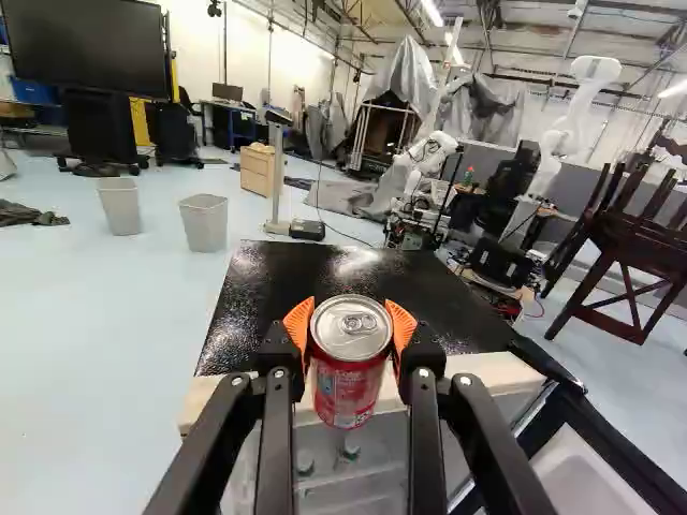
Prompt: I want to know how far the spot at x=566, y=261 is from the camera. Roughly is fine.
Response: Around 2.1 meters

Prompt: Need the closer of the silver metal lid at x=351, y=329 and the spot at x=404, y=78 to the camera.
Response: The silver metal lid at x=351, y=329

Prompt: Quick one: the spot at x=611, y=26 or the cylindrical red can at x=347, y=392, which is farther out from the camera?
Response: The spot at x=611, y=26

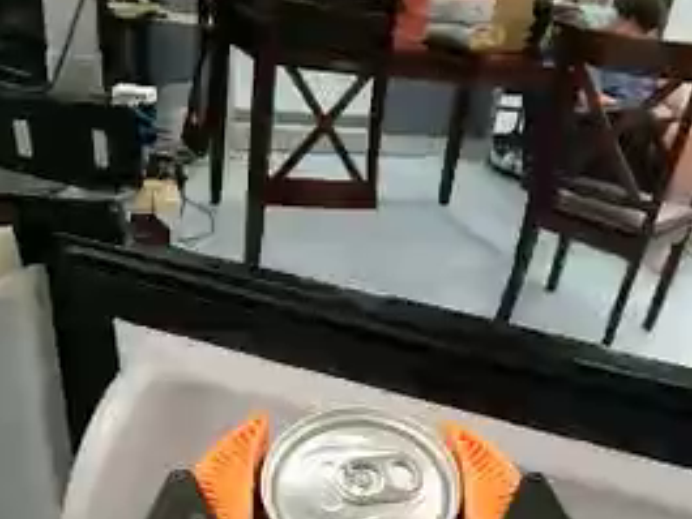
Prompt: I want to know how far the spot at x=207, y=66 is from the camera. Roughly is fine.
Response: Around 2.5 meters

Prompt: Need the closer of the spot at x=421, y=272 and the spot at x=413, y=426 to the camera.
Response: The spot at x=413, y=426

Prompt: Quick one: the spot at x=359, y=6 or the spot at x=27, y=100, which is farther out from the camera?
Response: The spot at x=359, y=6

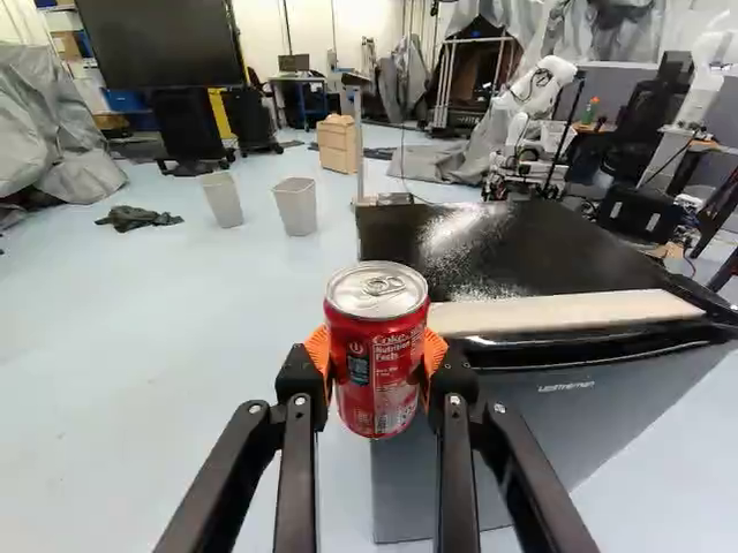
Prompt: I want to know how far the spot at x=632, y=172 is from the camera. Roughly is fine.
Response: Around 2.0 meters

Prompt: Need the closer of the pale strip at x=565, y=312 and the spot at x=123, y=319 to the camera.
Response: The pale strip at x=565, y=312

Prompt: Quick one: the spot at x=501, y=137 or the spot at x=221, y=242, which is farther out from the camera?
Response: The spot at x=501, y=137

